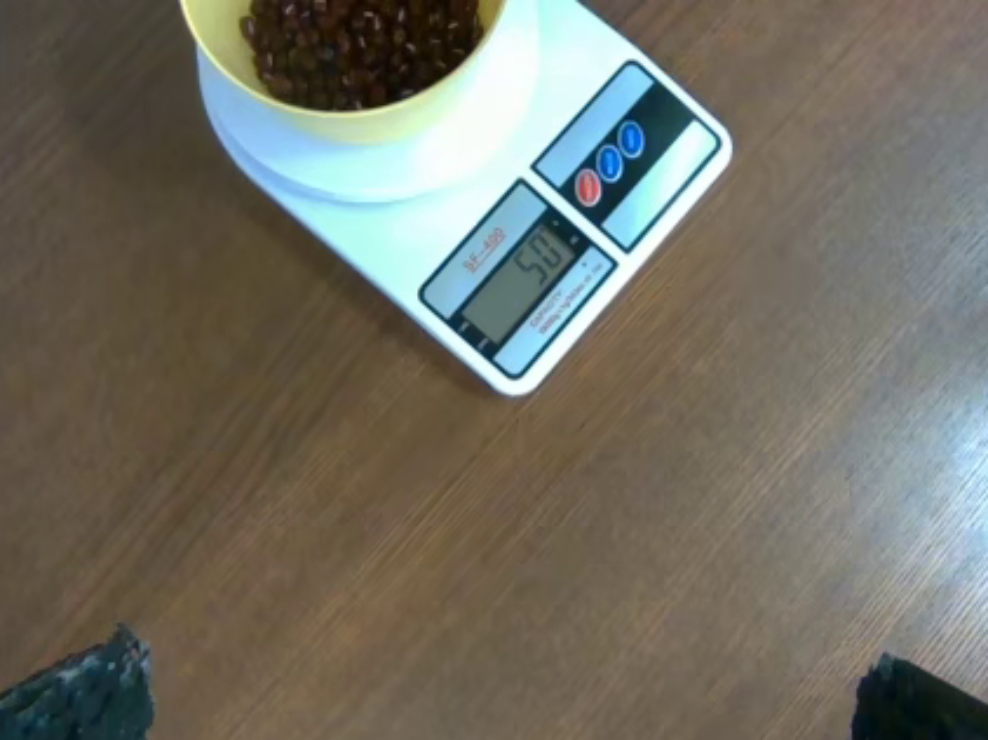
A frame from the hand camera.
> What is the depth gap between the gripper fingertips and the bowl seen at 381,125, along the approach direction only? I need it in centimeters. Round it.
I'd say 22 centimeters.
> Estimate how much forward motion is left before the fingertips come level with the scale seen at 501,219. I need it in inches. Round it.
Roughly 10 inches.
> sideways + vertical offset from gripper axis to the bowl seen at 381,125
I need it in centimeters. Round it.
It's 5 centimeters to the left and 5 centimeters up.
